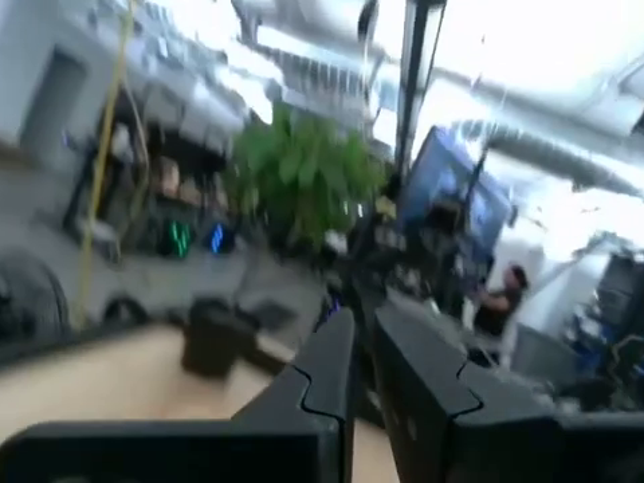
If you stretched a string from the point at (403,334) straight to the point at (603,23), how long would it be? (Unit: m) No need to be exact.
Around 3.96 m, point to point.
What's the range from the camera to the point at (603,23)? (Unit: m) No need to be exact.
It's 3.11 m away.
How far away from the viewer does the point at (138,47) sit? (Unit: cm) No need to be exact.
437 cm or so.
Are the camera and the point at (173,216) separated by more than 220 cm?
Yes.
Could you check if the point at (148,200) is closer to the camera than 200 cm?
No.
